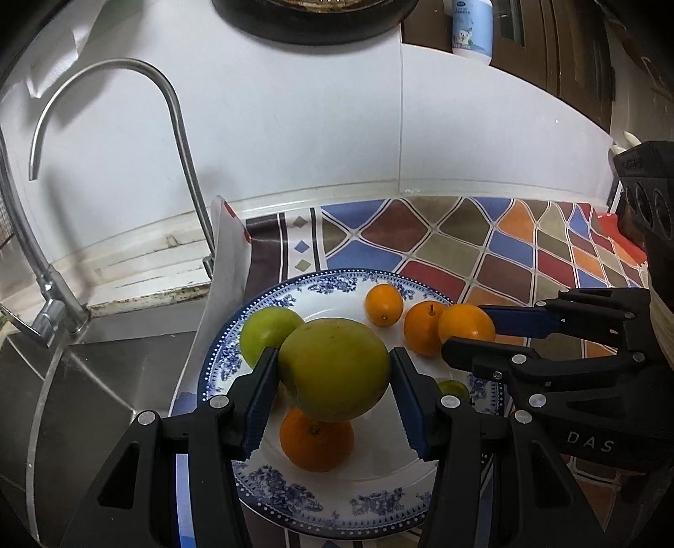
Query: Estimate depth: the large yellow-green pear at column 334, row 371. A rough figure will do.
Result: 0.09 meters.
Query: Looking at this photo, what's the depth of the tiled wall at column 316, row 126? A rough figure will do.
Result: 0.25 meters.
Query: Depth to the green apple at column 265, row 332, please. A rough figure will do.
Result: 0.16 meters.
Query: From this vantage point, how far off is the blue-and-white plate at column 319, row 509? A rough figure will do.
Result: 0.10 meters.
Query: Check if the spot at pixel column 281, row 266 is closer to camera than the spot at pixel column 200, row 430. Yes or no?
Result: No.
